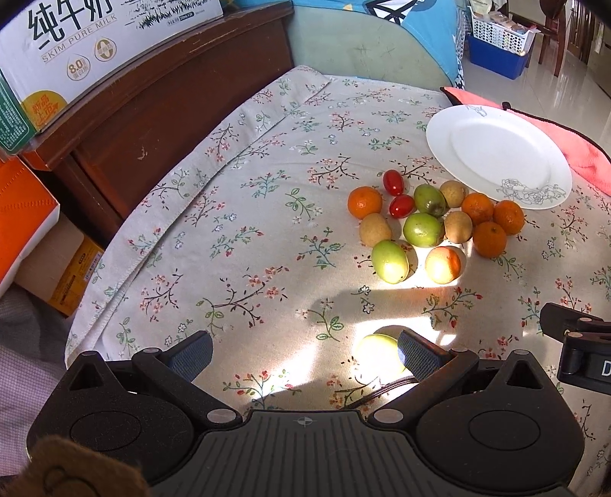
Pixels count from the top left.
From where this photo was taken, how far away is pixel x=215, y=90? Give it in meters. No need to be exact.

0.32 meters

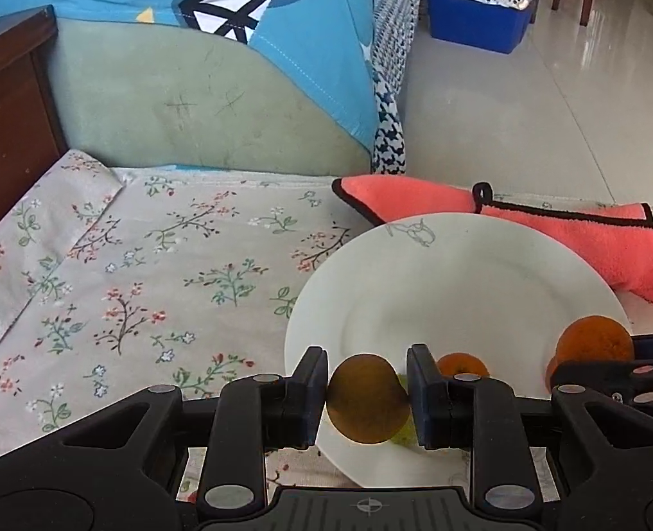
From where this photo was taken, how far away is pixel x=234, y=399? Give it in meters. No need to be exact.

0.10 meters

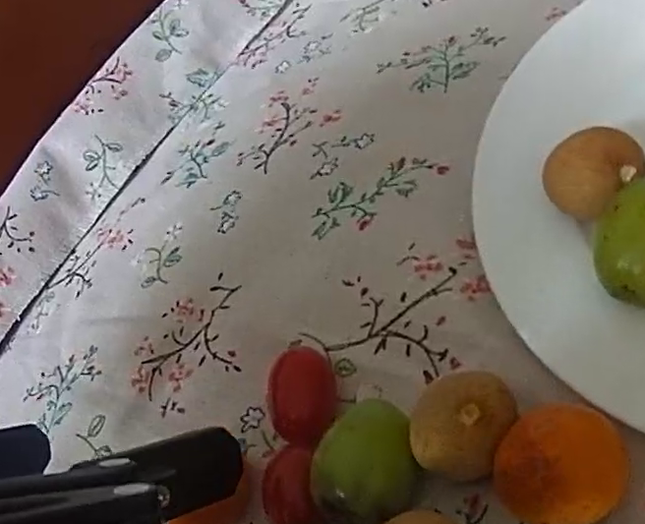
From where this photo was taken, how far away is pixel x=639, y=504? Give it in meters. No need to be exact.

0.15 meters

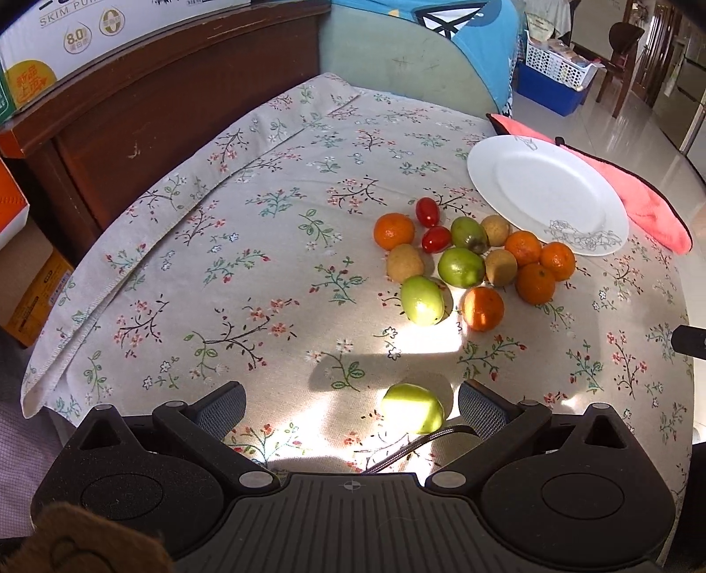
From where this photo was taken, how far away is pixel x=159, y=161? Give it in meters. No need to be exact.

0.26 meters

